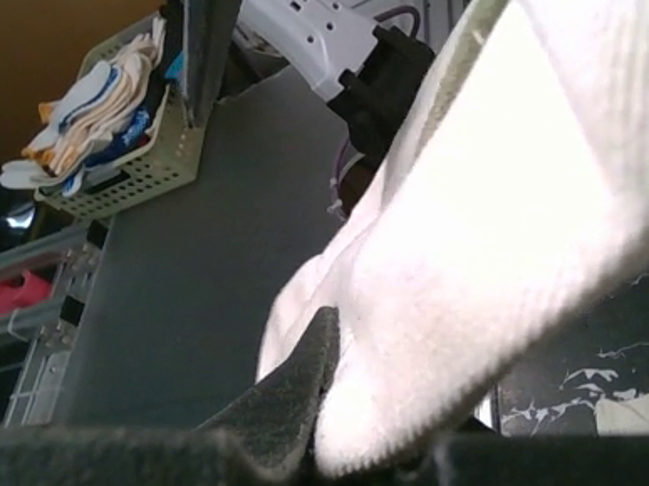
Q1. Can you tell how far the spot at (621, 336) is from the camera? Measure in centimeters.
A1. 44.8

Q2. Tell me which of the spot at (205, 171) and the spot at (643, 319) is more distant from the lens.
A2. spot at (205, 171)

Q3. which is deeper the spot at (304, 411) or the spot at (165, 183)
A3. spot at (165, 183)

